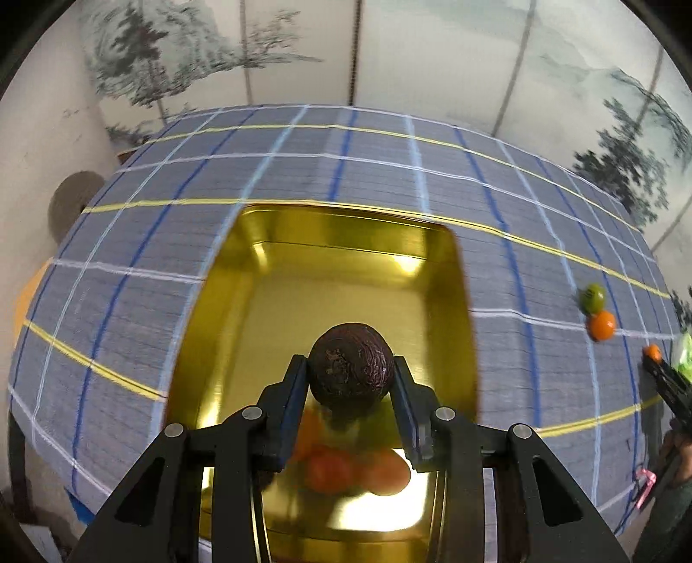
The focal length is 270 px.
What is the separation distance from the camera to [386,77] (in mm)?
606

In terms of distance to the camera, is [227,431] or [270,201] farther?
[270,201]

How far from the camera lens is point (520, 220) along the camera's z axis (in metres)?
0.293

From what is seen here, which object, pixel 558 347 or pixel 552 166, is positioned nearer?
pixel 558 347

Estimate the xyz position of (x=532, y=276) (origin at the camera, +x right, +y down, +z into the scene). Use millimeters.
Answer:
(205, -18, 242)

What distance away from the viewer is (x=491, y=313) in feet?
0.698

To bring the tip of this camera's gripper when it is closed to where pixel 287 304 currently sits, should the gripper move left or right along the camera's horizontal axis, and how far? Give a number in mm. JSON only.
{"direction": "left", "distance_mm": 47}

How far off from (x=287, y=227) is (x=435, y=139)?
1.133ft

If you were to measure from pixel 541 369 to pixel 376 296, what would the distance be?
170 millimetres

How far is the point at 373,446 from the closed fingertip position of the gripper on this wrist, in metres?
0.074

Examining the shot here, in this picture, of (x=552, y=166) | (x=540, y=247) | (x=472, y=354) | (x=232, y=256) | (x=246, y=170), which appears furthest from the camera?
(x=552, y=166)

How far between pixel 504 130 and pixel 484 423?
3.041 feet

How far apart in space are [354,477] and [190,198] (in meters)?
0.334

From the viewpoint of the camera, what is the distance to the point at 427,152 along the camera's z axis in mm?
359

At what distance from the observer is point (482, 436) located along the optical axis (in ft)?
0.216

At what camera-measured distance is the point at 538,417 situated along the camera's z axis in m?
0.164

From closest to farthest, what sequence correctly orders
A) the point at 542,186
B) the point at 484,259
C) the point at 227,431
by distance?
1. the point at 227,431
2. the point at 484,259
3. the point at 542,186

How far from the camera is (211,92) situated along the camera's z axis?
78.8 cm

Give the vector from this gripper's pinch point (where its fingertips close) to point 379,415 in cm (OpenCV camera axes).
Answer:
(2.3, 4.9, 3.7)

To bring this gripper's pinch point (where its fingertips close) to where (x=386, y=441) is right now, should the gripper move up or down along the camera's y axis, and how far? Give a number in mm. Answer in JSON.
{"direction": "down", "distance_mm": 65}

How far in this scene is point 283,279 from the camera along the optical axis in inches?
8.59

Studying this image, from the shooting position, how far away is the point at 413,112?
2.288ft

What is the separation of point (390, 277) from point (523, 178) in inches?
14.22

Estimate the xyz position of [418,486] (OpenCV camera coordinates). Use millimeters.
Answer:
(48, 131, 141)

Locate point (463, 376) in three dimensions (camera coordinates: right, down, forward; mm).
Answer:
(75, 53, 154)

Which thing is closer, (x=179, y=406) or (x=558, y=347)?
(x=179, y=406)

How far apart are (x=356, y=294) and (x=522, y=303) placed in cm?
16.7
